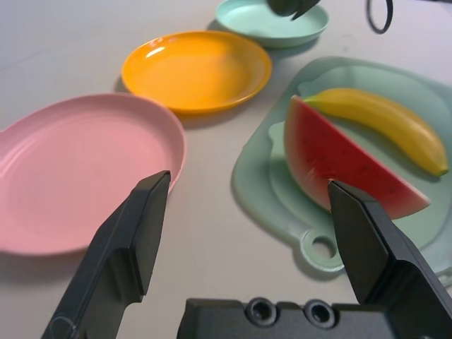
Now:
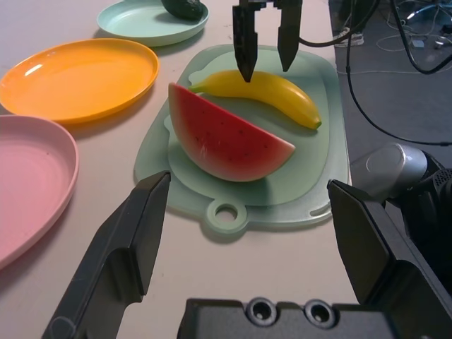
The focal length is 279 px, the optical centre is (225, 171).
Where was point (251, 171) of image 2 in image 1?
hidden
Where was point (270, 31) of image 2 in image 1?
[394, 50]
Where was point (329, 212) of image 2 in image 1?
[445, 281]
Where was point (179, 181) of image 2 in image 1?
[278, 200]
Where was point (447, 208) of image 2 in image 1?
out of view
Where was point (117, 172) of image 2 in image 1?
[215, 172]
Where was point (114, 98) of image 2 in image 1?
[221, 95]
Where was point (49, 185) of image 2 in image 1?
[152, 169]
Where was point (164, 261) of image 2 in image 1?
[251, 280]
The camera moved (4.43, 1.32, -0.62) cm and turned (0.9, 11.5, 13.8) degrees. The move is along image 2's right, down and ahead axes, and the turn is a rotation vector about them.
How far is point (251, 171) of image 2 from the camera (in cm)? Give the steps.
Match in image 1: hidden, so can't triangulate
Estimated depth ~ 22.4 cm
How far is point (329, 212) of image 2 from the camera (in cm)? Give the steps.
Match in image 1: (445, 281)
Lens distortion: small
Without the rotation = (445, 281) rotated by (-0.9, -11.5, -13.8) degrees = (384, 229)
Shift in x = 384 - 329 = 55 px
Pixels from centre = 384 - 225 = 159 px
Depth = (focal length * move right - pixels from centre * move ahead) / shift = (279 * 4.43 - 159 * (-0.62)) / 55 = (1235.97 - (-98.58)) / 55 = 1334.55 / 55 = 24.3 cm
